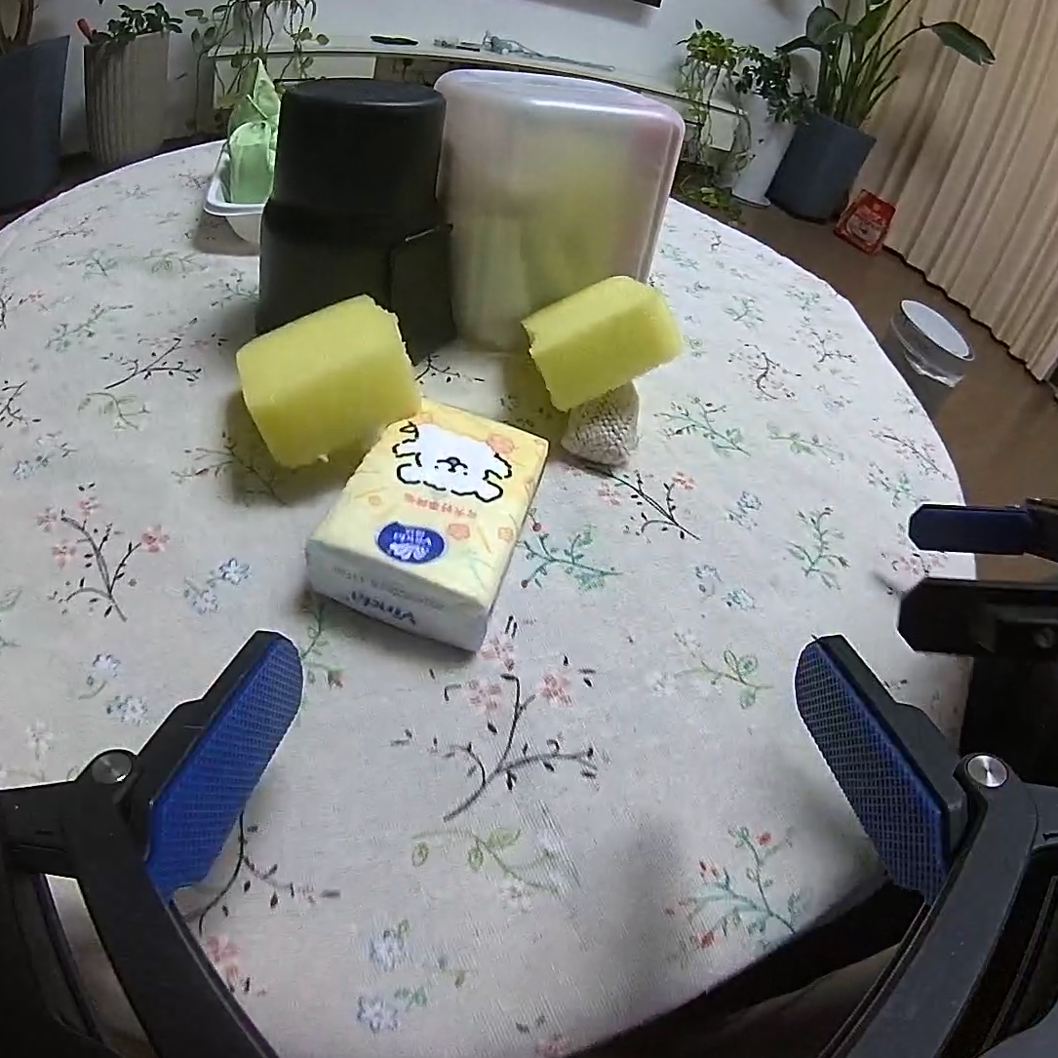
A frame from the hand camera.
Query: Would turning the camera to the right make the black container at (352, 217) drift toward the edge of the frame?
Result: yes
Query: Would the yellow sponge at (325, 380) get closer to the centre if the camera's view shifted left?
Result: yes
